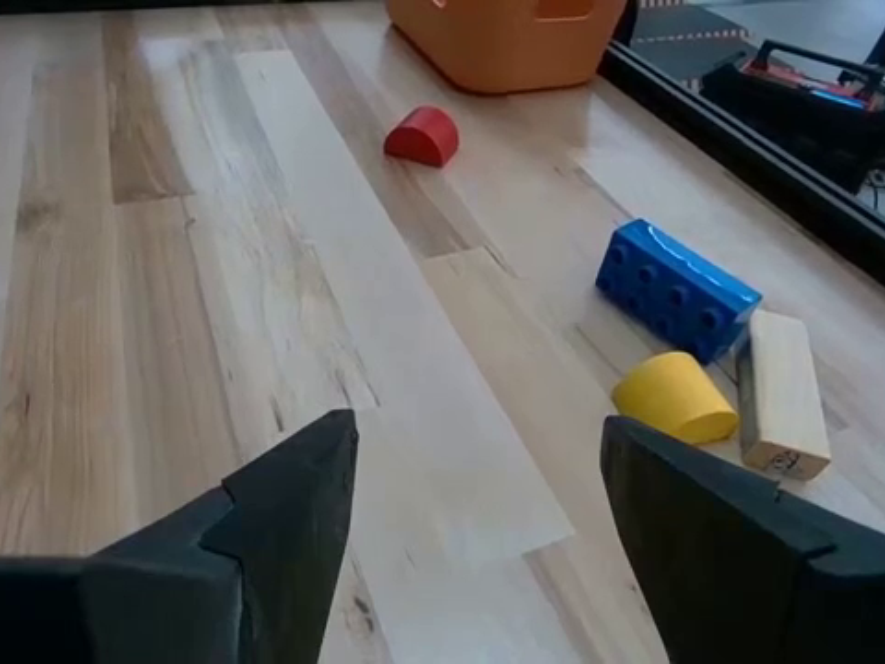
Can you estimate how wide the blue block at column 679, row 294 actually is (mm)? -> Close to 37mm.
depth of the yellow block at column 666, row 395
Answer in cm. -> Maybe 22cm.
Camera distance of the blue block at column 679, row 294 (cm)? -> Its depth is about 25cm.
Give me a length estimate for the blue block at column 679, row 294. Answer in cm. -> Somewhere around 7cm.
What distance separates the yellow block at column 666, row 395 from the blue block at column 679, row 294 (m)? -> Roughly 0.05m in a straight line.
